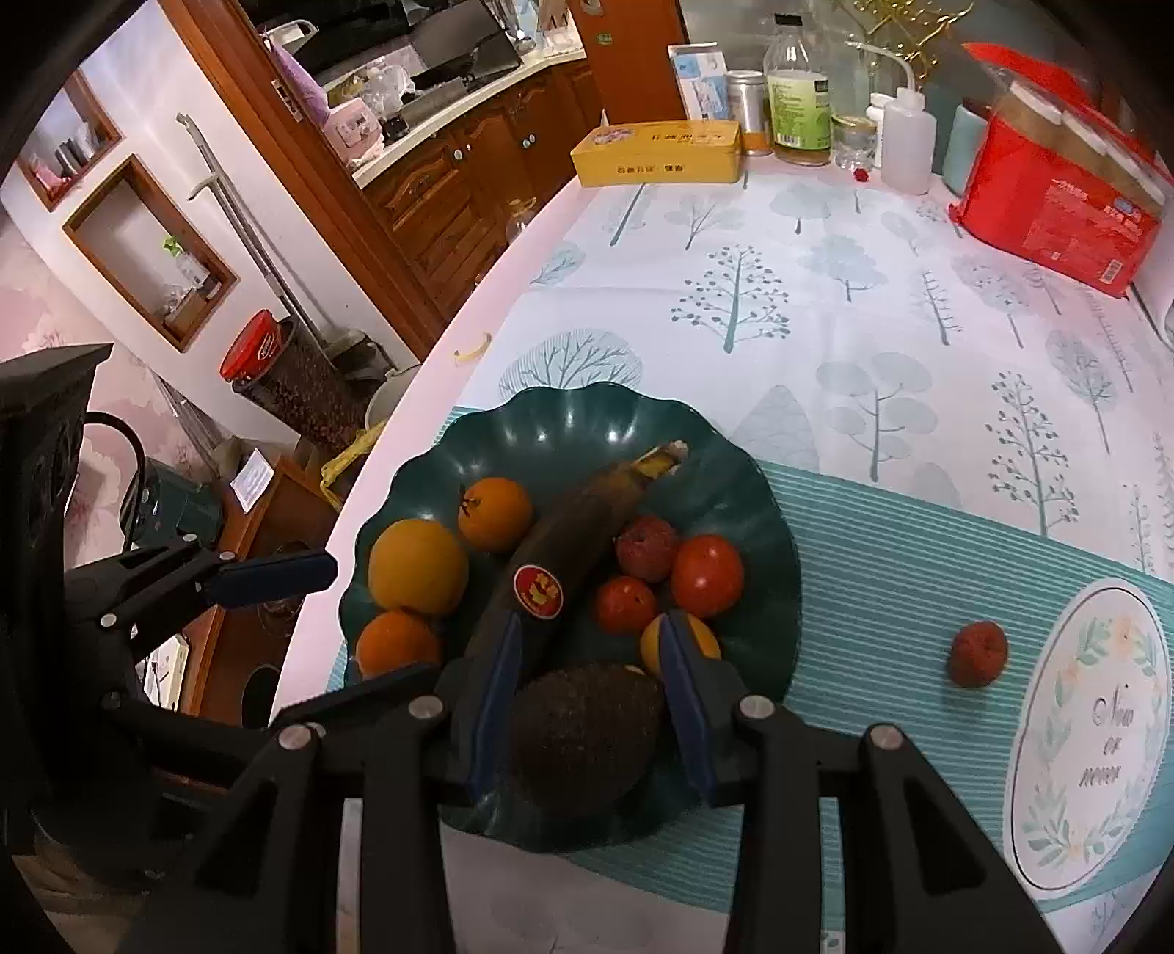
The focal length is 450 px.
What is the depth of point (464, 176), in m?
1.113
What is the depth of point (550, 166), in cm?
149.0
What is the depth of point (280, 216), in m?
0.771
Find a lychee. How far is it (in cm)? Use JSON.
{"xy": [646, 547], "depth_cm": 19.5}
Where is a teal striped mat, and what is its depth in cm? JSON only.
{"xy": [880, 587], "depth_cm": 18.5}
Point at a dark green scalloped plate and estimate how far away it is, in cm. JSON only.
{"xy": [557, 425], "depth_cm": 25.3}
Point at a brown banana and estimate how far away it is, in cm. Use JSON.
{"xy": [565, 543], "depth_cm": 19.4}
